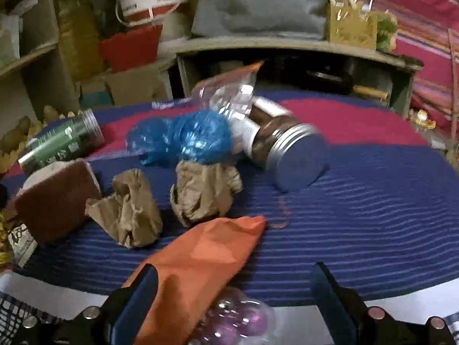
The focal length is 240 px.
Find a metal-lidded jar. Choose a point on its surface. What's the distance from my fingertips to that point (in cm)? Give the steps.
Where the fingertips would meet: pixel (234, 266), depth ≈ 12.9 cm
Metal-lidded jar: pixel (288, 148), depth ≈ 16.4 cm
Ahead = object depth - fingertip depth = 16.4 - 12.9 = 3.5 cm
Right of the fingertips ≈ 3.9 cm
Down from the fingertips ≈ -7.4 cm
Distance = sqrt(ahead^2 + right^2 + down^2) = sqrt(3.5^2 + 3.9^2 + (-7.4)^2) = 9.1 cm
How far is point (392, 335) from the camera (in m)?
0.054
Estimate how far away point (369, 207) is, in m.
0.171
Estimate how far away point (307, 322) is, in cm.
11.9
